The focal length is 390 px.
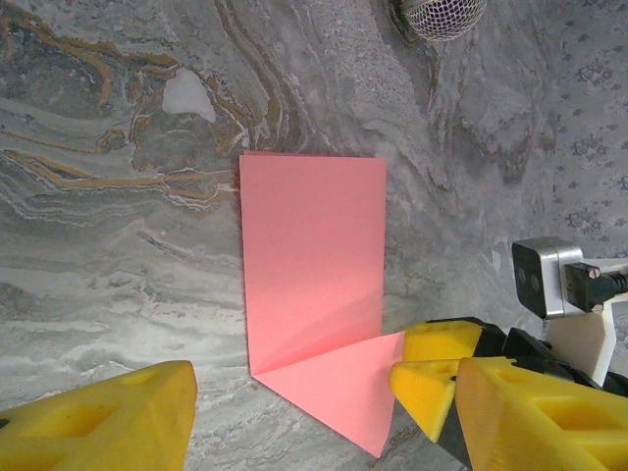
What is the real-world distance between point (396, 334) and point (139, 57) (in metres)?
0.205

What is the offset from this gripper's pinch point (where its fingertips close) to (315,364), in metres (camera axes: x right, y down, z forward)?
(-0.003, 0.033, 0.111)

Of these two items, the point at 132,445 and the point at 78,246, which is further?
the point at 78,246

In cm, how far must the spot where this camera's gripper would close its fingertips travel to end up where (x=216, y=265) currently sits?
8.1

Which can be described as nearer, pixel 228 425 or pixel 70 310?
pixel 70 310

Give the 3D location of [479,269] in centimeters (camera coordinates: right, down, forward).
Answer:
(15.5, 3.2, 37.2)

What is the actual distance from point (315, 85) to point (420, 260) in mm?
152

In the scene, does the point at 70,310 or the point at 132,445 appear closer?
the point at 132,445

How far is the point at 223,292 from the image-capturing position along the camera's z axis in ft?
0.528

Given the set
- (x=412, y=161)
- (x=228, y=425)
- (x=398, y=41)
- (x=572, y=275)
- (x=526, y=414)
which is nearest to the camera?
(x=526, y=414)

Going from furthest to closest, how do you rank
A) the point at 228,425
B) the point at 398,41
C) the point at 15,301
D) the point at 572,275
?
the point at 398,41, the point at 572,275, the point at 228,425, the point at 15,301

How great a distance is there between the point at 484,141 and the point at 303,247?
0.251 meters

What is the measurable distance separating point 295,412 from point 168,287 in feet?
0.332

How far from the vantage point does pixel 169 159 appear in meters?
0.140

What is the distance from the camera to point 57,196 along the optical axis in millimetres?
115

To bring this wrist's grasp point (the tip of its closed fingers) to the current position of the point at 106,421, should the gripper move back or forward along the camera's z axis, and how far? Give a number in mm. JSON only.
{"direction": "back", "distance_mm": 29}

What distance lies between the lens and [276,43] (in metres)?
0.172

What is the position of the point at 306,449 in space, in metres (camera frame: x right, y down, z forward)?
(-0.007, 0.116, 0.207)

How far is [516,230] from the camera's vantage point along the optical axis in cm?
45.1

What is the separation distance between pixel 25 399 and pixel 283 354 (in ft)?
0.337

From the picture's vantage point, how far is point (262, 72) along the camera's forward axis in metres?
0.167

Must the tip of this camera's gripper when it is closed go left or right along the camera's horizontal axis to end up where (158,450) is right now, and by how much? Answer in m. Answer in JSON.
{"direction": "left", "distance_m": 0.033}

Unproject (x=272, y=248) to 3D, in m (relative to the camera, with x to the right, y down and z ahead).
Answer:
(-0.021, 0.006, 0.177)

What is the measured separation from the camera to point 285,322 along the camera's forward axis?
187mm

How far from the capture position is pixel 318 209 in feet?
0.633

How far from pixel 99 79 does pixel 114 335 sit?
0.084m

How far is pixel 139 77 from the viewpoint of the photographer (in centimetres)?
13.0
